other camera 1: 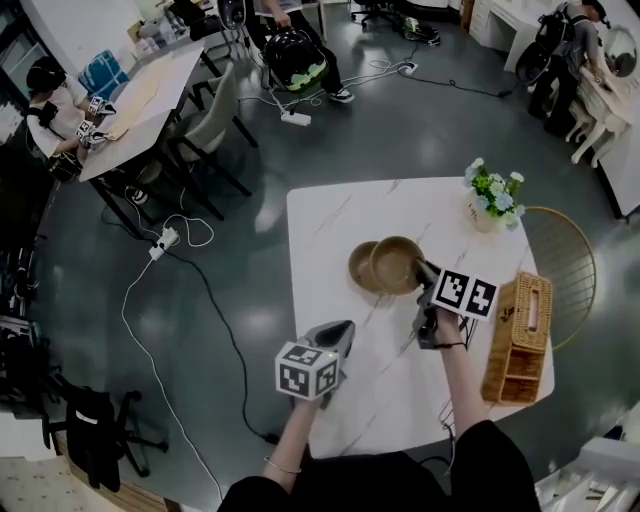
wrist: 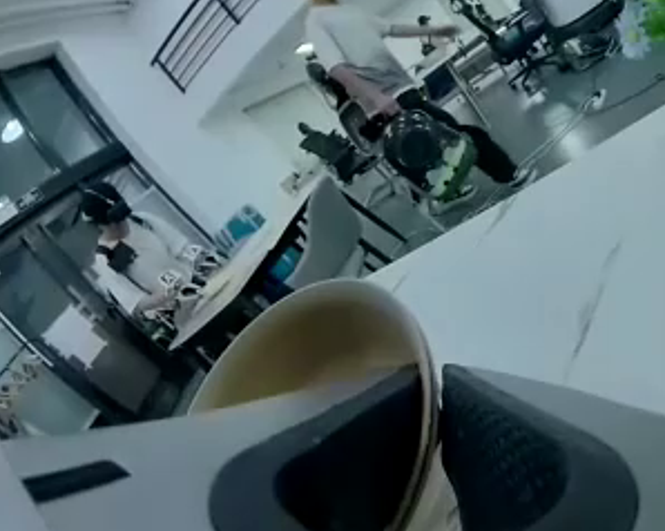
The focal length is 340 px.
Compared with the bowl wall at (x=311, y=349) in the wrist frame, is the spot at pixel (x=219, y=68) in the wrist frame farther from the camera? Yes.
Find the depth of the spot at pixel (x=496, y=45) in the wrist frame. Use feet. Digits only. 8.1
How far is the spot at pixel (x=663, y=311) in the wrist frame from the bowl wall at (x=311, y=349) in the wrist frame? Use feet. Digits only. 0.6
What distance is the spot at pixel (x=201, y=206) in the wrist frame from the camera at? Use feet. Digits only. 15.5
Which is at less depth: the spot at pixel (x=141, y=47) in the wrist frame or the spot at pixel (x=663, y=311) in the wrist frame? spot at pixel (x=663, y=311) in the wrist frame
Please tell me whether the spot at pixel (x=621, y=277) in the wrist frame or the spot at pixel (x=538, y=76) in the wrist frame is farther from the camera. spot at pixel (x=538, y=76) in the wrist frame
